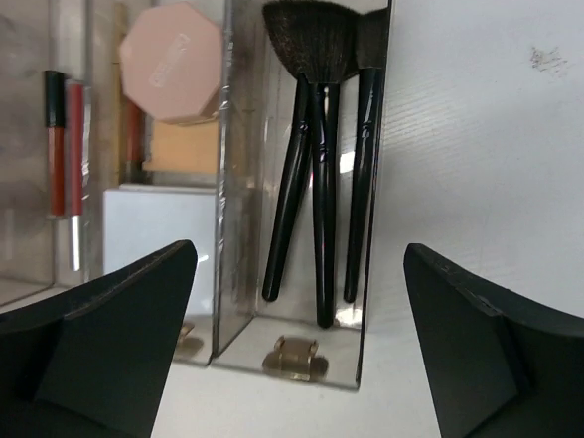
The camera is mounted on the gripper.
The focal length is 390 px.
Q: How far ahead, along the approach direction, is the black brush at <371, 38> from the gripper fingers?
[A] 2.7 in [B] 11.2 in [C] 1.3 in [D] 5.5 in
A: [D]
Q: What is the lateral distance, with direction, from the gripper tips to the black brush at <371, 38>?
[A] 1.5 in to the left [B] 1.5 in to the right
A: [B]
